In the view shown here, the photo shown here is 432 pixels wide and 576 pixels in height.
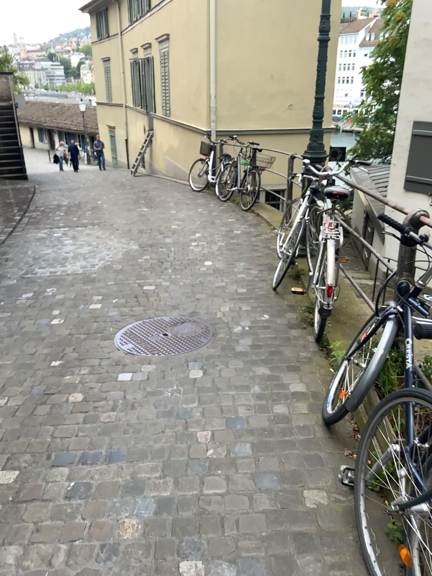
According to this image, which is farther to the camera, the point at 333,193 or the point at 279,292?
the point at 279,292

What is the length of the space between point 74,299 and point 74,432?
6.49ft

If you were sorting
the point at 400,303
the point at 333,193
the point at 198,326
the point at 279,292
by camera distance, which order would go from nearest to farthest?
1. the point at 400,303
2. the point at 333,193
3. the point at 198,326
4. the point at 279,292

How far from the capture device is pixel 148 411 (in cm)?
249

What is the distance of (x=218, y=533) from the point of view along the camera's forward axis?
174 centimetres

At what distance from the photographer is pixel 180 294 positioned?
13.8 feet

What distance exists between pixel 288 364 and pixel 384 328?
914 mm

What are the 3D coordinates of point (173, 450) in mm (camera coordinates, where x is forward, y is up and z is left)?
(2195, -767, 191)

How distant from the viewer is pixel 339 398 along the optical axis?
2.31 meters

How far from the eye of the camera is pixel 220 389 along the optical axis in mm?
2684

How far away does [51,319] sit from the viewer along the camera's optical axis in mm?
3748

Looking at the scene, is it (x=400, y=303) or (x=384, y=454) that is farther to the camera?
(x=400, y=303)

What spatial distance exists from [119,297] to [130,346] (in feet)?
3.35

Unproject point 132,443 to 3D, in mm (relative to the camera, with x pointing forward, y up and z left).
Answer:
(2248, -754, 384)

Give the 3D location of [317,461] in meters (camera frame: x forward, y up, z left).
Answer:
(2.09, -0.78, -0.44)

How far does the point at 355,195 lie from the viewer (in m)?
3.03

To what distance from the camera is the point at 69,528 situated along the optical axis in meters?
1.79

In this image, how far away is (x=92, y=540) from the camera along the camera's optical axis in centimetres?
173

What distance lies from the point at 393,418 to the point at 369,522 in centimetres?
53

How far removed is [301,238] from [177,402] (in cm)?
211

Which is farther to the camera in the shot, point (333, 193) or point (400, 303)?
point (333, 193)

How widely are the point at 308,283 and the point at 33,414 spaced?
99.3 inches

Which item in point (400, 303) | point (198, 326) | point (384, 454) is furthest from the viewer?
point (198, 326)
